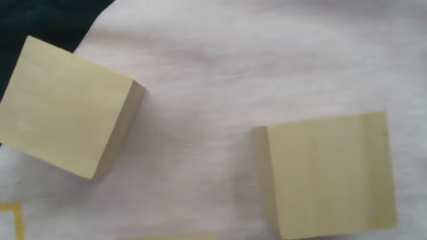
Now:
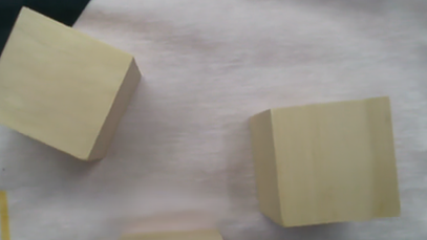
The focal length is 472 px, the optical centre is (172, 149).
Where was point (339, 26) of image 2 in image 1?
[340, 35]
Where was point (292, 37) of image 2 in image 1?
[293, 47]
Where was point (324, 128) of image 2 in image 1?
[321, 144]
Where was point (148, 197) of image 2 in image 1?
[155, 207]
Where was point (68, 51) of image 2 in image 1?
[72, 76]
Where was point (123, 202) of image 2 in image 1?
[131, 212]
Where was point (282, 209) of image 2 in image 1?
[281, 222]
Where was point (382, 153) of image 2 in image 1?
[379, 167]
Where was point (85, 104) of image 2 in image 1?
[89, 125]
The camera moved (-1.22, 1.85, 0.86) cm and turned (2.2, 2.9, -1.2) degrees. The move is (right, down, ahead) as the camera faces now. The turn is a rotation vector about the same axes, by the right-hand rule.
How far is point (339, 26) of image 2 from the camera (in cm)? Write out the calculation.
Match in image 1: (340, 35)
Lens distortion: small
Corrected for the turn = (340, 35) rotated by (-2.2, -2.9, 1.2) degrees = (314, 59)
Disparity in y = 59 - 26 = 33 px
Pixels from centre = 59 - 149 = -90 px
Depth = (focal length * move down - pixels from centre * move ahead) / disparity = (472 * 1.85 - (-90) * 0.86) / 33 = (873.2 - (-77.4)) / 33 = 950.6 / 33 = 28.8 cm
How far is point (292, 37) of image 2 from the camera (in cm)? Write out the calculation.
Match in image 1: (293, 47)
Lens distortion: small
Corrected for the turn = (293, 47) rotated by (-2.2, -2.9, 1.2) degrees = (269, 69)
Disparity in y = 69 - 37 = 32 px
Pixels from centre = 69 - 149 = -80 px
Depth = (focal length * move down - pixels from centre * move ahead) / disparity = (472 * 1.85 - (-80) * 0.86) / 32 = (873.2 - (-68.8)) / 32 = 942 / 32 = 29.4 cm
